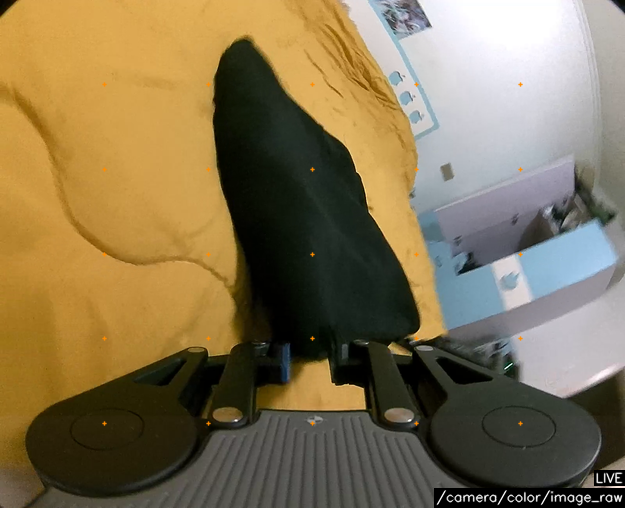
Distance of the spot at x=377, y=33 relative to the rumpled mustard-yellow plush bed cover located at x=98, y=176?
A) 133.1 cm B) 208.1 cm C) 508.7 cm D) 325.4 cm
B) 208.1 cm
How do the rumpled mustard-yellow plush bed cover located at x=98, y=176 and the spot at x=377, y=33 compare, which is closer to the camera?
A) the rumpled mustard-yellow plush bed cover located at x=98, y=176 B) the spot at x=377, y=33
A) the rumpled mustard-yellow plush bed cover located at x=98, y=176
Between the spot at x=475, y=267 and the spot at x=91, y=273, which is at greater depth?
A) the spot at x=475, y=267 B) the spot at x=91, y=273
A) the spot at x=475, y=267
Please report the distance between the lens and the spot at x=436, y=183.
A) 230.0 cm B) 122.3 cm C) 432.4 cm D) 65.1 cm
A) 230.0 cm
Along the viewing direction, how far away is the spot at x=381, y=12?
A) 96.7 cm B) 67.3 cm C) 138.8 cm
C) 138.8 cm
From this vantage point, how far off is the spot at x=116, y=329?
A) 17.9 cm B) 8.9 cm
B) 8.9 cm
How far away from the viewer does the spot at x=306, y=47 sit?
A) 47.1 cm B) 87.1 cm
B) 87.1 cm
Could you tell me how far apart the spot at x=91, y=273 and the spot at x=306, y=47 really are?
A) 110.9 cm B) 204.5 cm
A) 110.9 cm
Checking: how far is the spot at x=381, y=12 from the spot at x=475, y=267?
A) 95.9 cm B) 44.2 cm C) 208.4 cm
C) 208.4 cm
